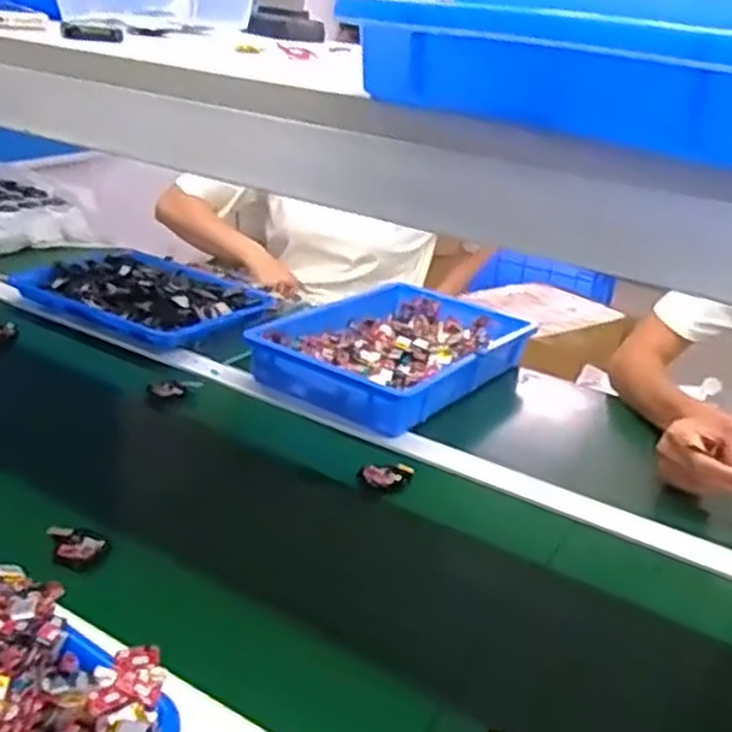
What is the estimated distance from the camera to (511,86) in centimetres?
32.4

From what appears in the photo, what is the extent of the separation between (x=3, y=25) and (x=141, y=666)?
421 mm

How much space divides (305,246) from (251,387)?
0.567m

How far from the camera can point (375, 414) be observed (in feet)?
3.071

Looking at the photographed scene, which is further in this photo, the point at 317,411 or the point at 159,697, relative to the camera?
the point at 317,411

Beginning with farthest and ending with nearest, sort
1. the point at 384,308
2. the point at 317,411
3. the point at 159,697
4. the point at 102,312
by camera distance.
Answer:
the point at 384,308
the point at 102,312
the point at 317,411
the point at 159,697

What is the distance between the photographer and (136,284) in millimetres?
1169

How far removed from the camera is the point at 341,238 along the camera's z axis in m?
1.538

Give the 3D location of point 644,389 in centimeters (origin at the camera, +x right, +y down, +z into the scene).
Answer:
(34.3, 2.7, 104.9)

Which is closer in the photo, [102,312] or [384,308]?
[102,312]

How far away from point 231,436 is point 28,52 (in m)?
0.604

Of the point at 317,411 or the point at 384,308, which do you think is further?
the point at 384,308

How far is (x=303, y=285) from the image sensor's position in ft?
4.807

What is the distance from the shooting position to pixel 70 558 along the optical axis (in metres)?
0.691

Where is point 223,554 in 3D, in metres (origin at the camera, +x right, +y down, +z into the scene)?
(-0.189, 0.245, 1.103)

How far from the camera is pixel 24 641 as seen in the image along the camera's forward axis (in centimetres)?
52.9

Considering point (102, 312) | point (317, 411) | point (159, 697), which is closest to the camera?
point (159, 697)

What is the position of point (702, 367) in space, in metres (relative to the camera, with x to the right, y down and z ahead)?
(0.681, 0.001, 1.724)

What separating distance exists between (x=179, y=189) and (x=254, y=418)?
23.66 inches

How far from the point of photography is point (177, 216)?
57.43 inches

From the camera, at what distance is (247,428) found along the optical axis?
1064 mm

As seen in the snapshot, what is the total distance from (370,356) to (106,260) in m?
0.455

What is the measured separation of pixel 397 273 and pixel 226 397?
553 mm
